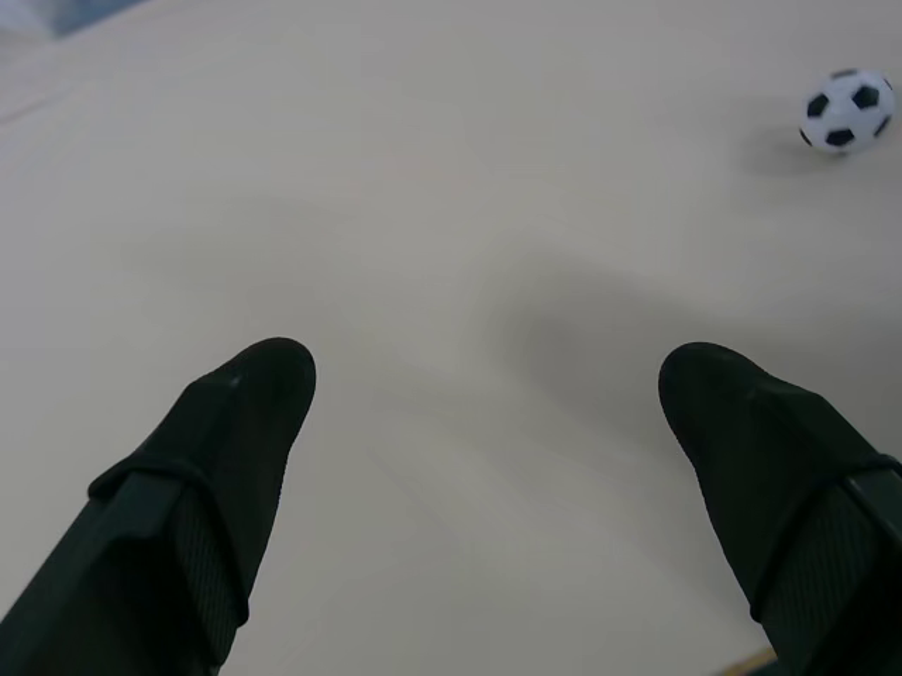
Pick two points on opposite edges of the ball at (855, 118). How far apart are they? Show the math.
True size ≈ 2.2 cm
Endpoints: (821, 88), (877, 138)
Size in pixels = √((877 − 821)² + (138 − 88)²) = 75 px
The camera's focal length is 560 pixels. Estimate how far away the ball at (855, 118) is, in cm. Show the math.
Depth = focal length × true size / size in pixels = 560 × 2.2 / 75 = 16.4 cm
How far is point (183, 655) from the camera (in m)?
0.06
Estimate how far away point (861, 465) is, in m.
0.06
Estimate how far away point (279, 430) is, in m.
0.09
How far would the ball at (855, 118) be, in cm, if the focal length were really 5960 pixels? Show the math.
Depth = focal length × true size / size in pixels = 5960 × 2.2 / 75 = 174.8 cm
